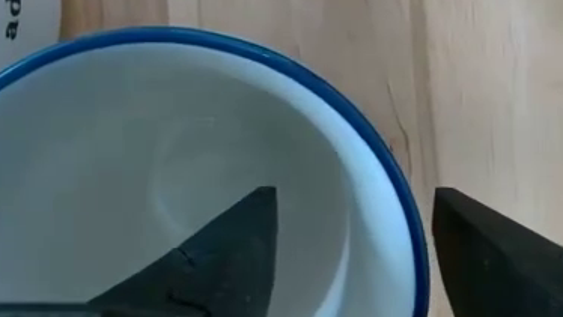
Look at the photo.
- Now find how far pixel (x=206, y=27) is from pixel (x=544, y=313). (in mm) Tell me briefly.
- Somewhere around 148 millimetres.
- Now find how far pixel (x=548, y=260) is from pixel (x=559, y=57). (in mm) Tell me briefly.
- Somewhere around 137 millimetres.
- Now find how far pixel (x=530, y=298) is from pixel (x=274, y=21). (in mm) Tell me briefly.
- Somewhere around 136 millimetres.
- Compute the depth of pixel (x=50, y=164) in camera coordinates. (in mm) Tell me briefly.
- About 112 millimetres.
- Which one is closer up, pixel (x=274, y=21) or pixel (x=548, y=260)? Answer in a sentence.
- It looks like pixel (x=548, y=260) is nearer.
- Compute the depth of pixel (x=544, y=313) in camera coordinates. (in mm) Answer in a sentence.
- It's 63 millimetres away.
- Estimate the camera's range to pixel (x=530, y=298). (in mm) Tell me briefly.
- Depth: 66 millimetres.
